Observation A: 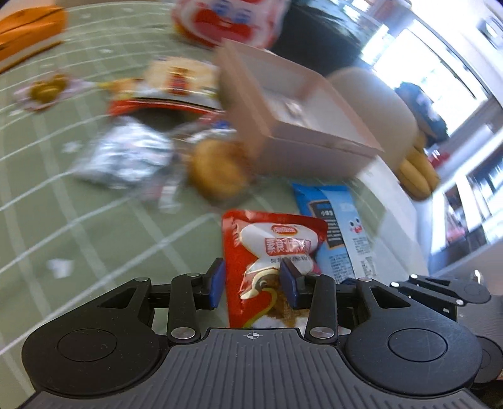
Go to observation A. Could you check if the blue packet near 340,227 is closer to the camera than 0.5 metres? Yes
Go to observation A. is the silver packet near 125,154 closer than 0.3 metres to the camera Yes
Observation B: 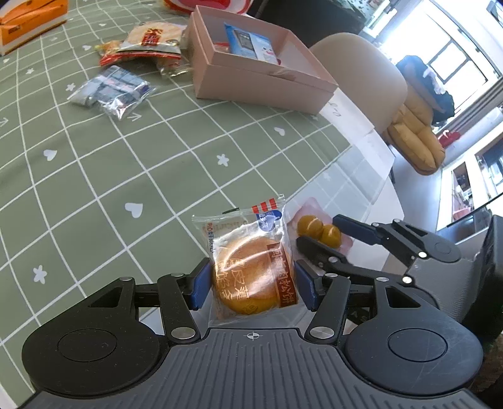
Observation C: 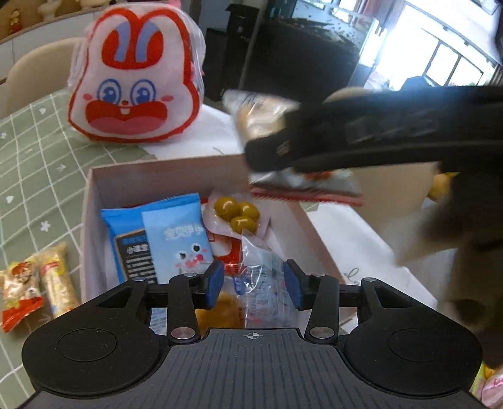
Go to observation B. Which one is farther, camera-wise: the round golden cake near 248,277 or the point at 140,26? The point at 140,26
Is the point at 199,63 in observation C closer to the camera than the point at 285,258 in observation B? No
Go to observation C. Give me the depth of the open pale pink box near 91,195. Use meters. 0.178 metres
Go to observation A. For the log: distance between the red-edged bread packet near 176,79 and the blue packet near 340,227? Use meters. 0.222 metres
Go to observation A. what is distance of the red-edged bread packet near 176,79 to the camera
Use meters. 0.205 metres
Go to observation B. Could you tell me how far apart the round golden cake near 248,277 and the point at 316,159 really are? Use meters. 0.214 metres
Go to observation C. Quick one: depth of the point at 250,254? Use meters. 0.144 metres
